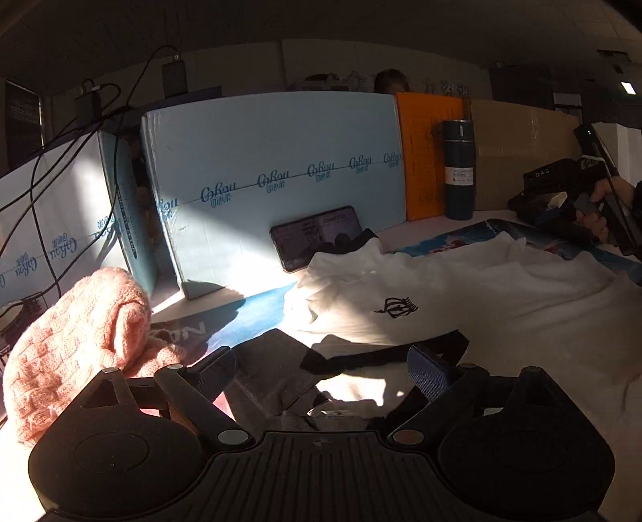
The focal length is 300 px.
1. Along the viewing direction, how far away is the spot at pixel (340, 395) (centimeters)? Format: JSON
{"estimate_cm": 21.0}
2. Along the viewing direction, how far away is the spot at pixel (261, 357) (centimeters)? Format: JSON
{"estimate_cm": 25.1}
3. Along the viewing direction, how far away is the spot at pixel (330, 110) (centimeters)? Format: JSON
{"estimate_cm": 44.5}
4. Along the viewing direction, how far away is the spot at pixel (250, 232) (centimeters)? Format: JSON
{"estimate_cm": 43.2}
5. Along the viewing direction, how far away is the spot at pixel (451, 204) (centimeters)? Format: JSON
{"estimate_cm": 60.2}
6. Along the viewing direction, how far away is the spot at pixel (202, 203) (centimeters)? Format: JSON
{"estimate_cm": 37.9}
